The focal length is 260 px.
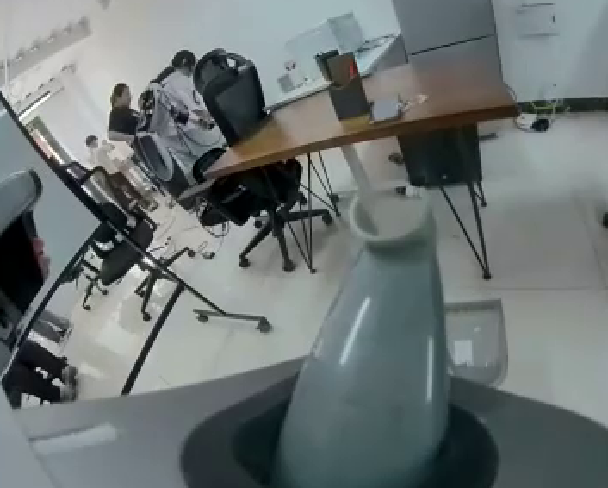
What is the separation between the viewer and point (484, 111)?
0.402 meters

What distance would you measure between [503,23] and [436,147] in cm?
104.5

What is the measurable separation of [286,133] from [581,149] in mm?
1721

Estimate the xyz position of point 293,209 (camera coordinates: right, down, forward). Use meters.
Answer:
(-0.079, -0.250, 1.900)

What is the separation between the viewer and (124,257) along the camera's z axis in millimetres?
1740

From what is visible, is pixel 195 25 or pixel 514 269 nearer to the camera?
pixel 514 269

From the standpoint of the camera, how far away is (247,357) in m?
1.249

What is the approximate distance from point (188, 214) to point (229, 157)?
2.193 m

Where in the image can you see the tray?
(495,344)

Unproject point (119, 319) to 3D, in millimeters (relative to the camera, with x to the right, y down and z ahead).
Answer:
(-1657, 682, 2132)

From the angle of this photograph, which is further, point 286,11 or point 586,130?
point 286,11

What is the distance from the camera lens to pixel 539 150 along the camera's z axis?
1.124 metres

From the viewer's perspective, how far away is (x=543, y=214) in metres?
0.897

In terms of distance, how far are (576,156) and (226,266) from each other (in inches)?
93.78

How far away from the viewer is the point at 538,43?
3.176 feet

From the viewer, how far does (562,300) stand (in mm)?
662

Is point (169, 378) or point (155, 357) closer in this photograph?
point (169, 378)

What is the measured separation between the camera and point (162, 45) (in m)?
2.286
